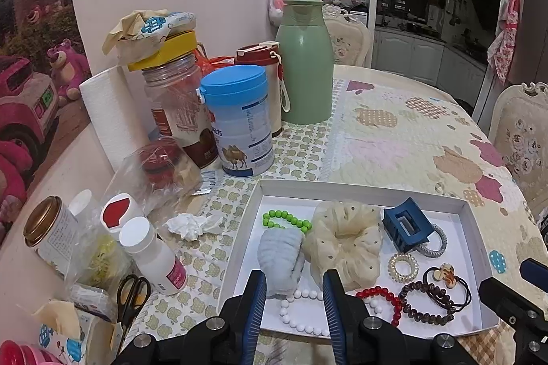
Q: How far off is the pale blue scrunchie at (281, 256) from the white pill bottle at (156, 254)? [m]
A: 0.140 meters.
Q: How wide is the pale blue scrunchie at (281, 256), for grasping purposes? [m]
A: 0.053 meters.
Q: I want the one farther from the camera, the sage-green thermos at (304, 63) or the pale blue scrunchie at (281, 256).
A: The sage-green thermos.
Q: What depth does the camera see the blue-lidded tin at (237, 122) at? [m]
A: 0.333 meters.
Q: Give me the range from the camera to the white pill bottle at (156, 254). [m]
A: 0.233 meters.
